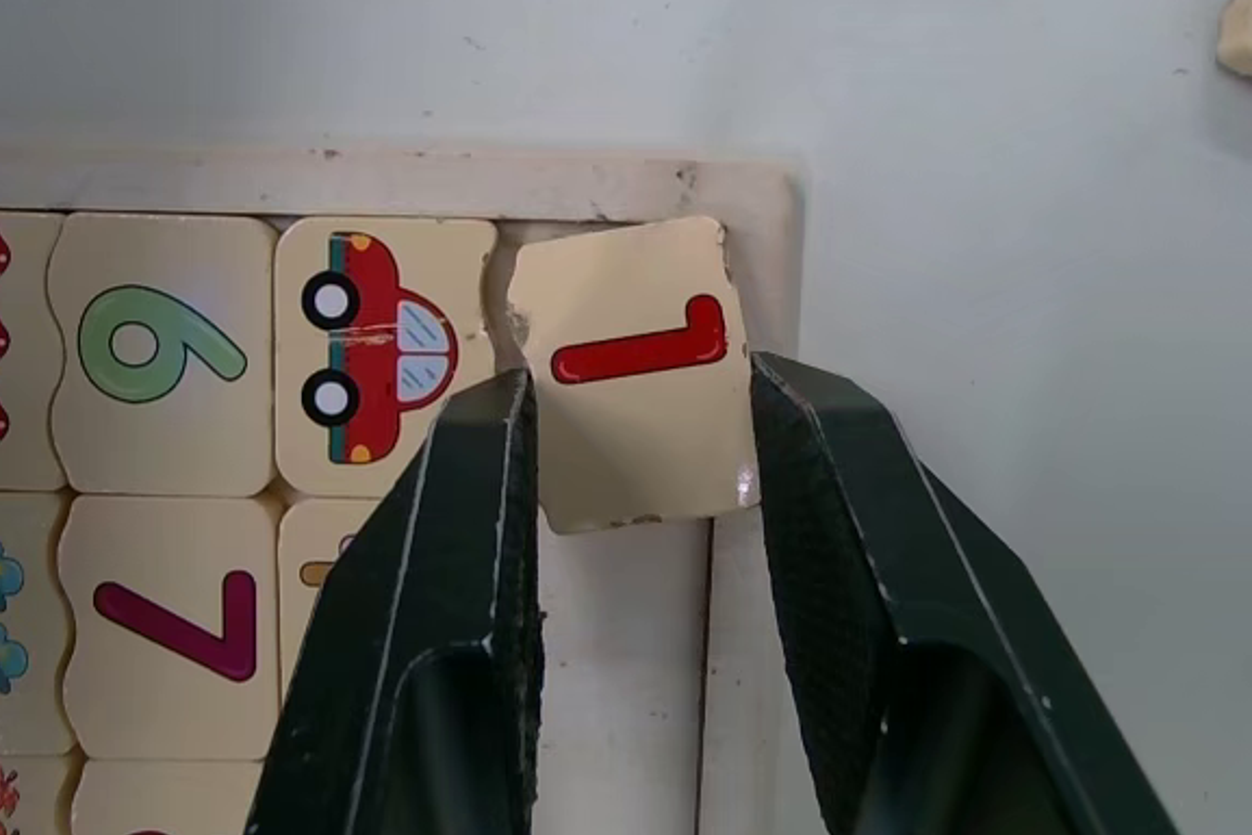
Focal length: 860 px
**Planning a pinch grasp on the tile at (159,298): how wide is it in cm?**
2.6 cm

